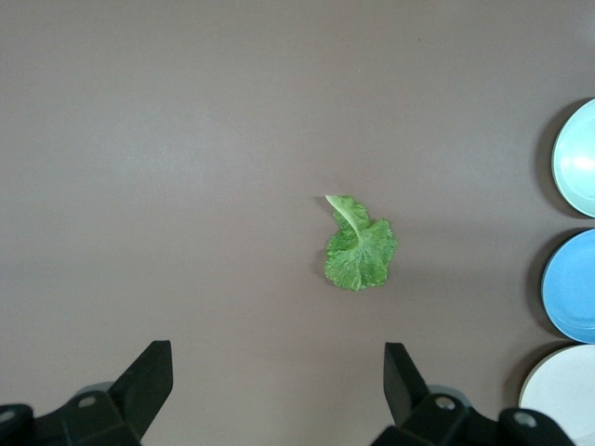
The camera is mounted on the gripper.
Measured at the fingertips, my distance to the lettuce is 43.3cm.
